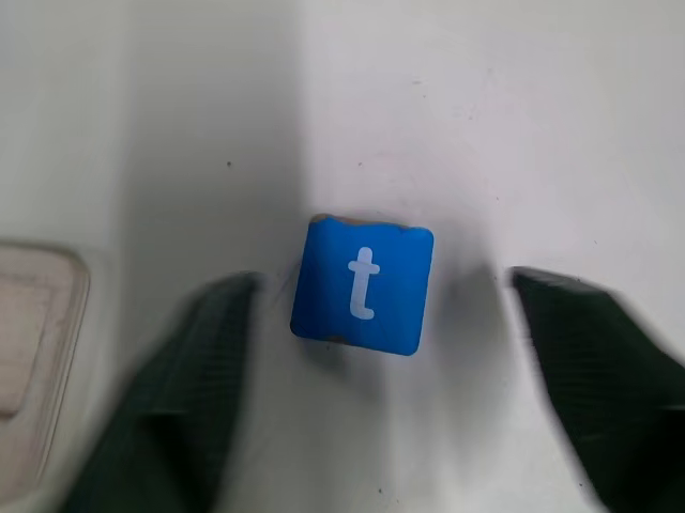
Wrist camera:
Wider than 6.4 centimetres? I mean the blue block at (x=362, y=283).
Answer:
no
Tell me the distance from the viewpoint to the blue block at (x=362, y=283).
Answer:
0.101 metres
